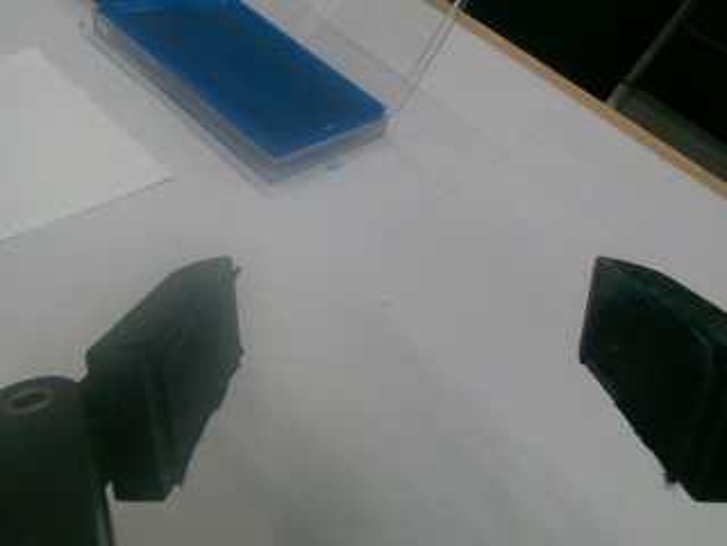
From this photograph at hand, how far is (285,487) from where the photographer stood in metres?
0.141

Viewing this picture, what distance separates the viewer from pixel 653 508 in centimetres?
17.3

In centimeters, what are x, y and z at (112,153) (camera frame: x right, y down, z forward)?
(-10.5, -5.0, 20.7)

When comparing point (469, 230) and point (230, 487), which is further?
point (469, 230)

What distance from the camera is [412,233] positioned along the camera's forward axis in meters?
0.233

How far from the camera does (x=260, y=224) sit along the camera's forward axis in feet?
0.678

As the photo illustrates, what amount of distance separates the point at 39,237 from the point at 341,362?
112mm

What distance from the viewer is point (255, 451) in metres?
0.145

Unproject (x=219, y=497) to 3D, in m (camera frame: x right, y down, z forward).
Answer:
(-0.039, 0.061, 0.134)

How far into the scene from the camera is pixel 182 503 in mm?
131

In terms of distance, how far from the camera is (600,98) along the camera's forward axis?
1551mm

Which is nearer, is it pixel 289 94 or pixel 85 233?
pixel 85 233

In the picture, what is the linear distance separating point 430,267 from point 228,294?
0.142 metres

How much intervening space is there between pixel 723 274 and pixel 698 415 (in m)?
0.289

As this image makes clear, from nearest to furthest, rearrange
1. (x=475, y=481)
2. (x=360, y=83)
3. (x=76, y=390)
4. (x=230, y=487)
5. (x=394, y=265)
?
(x=76, y=390), (x=230, y=487), (x=475, y=481), (x=394, y=265), (x=360, y=83)

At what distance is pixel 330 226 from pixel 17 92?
0.480ft

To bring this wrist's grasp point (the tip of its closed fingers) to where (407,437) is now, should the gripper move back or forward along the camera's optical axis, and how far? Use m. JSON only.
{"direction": "forward", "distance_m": 0.051}

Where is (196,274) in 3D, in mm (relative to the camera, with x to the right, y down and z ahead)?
(-29, 0, 87)

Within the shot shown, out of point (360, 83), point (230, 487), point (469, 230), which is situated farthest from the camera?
point (360, 83)

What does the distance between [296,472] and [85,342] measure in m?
0.075

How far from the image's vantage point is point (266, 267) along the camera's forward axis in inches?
7.58

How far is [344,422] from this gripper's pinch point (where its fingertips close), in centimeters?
6.5

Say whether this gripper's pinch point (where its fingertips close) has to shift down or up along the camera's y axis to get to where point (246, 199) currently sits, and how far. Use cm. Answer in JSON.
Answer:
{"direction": "up", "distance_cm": 3.8}

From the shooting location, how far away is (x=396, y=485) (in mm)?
151

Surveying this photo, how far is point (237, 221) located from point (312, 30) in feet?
0.670

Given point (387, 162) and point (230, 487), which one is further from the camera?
point (387, 162)

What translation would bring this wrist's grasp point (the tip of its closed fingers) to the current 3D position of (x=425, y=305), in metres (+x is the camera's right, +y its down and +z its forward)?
(0.015, 0.007, 0.092)
